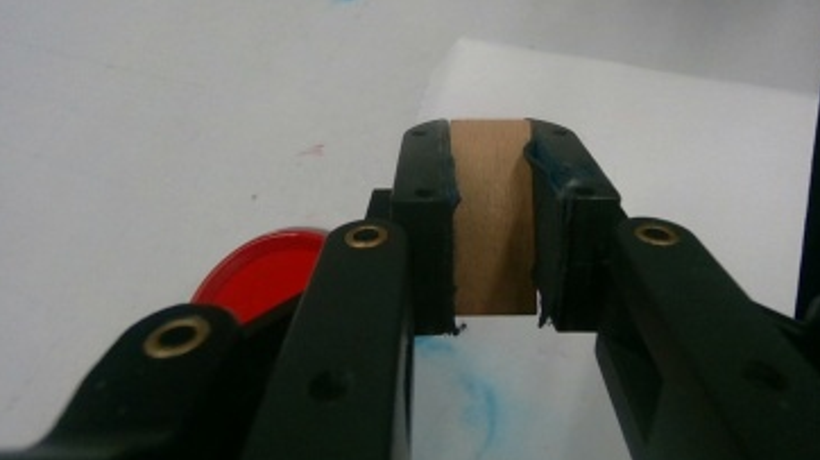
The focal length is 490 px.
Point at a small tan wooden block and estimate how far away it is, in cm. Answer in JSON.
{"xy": [494, 211], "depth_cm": 9.8}
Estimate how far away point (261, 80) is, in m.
0.247
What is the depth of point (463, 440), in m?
0.162
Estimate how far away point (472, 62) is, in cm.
23.0
